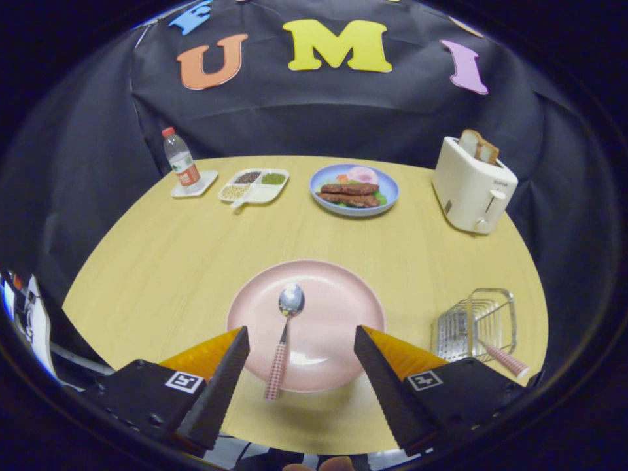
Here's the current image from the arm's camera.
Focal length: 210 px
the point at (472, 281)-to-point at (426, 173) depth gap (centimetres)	29
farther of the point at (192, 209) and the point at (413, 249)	point at (192, 209)
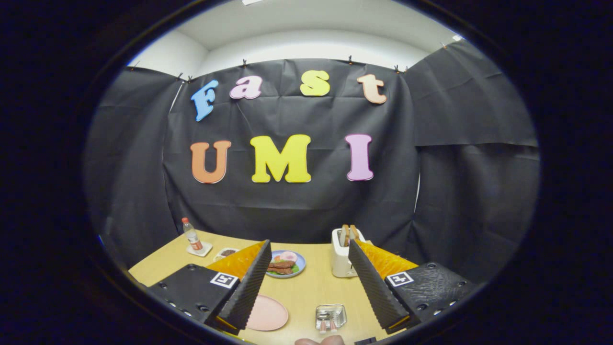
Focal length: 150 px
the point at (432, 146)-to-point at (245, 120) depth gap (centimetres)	21
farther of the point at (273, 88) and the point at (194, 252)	point at (273, 88)
